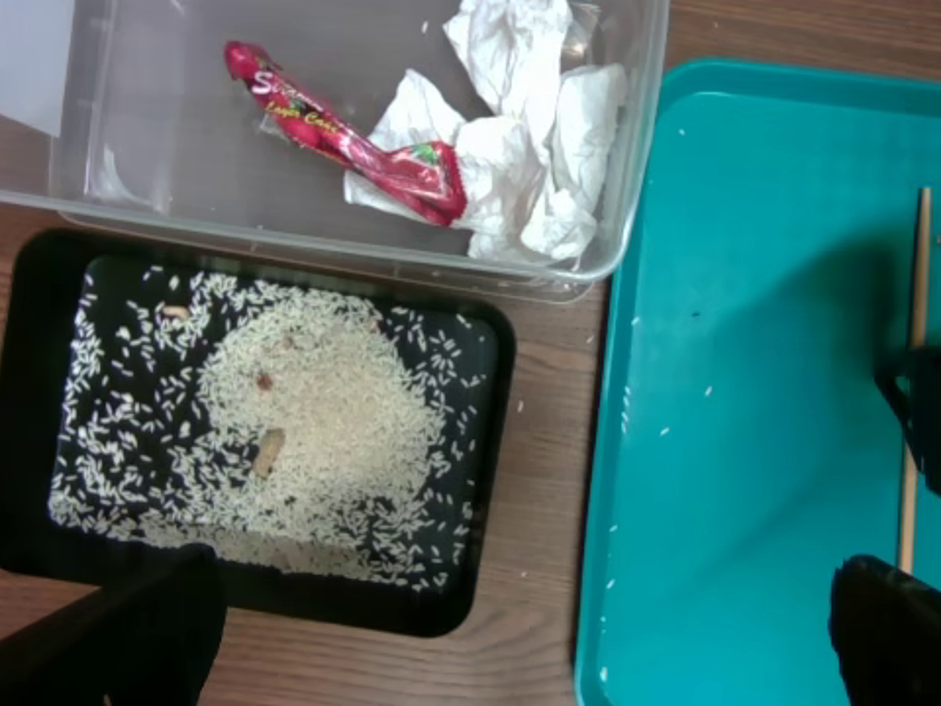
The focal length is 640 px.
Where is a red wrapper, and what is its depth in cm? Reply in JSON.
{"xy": [414, 173], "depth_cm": 33.9}
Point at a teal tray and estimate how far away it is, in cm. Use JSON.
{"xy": [745, 483], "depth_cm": 38.5}
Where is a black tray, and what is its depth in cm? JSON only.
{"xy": [34, 548], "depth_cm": 37.1}
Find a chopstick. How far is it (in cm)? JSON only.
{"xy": [924, 195], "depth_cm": 38.3}
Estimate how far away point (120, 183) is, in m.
0.37
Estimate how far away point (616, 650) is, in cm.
38.5
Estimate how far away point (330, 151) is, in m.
0.33
